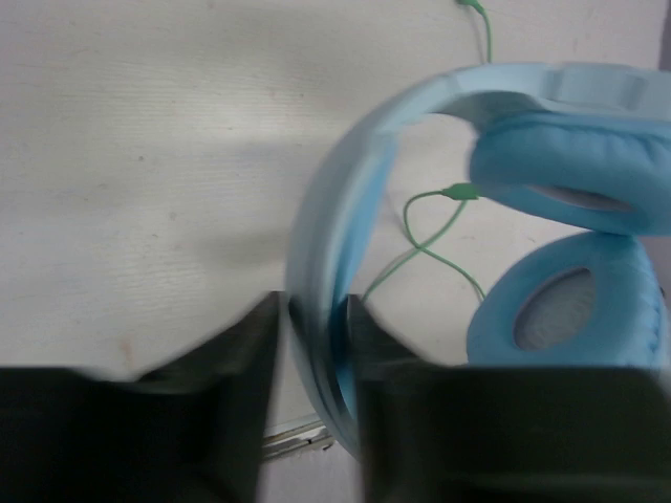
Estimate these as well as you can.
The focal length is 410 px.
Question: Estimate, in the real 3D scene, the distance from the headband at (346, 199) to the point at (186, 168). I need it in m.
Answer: Estimated: 0.207 m.

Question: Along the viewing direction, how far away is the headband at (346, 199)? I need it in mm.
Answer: The camera is 129 mm from the headband at (346, 199).

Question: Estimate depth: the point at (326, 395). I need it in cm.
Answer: It's 13.7 cm away.

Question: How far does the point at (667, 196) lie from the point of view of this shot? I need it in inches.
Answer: I'd say 5.6 in.

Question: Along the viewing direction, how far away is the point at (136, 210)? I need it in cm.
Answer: Approximately 29.0 cm.

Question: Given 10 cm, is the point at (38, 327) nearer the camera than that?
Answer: no

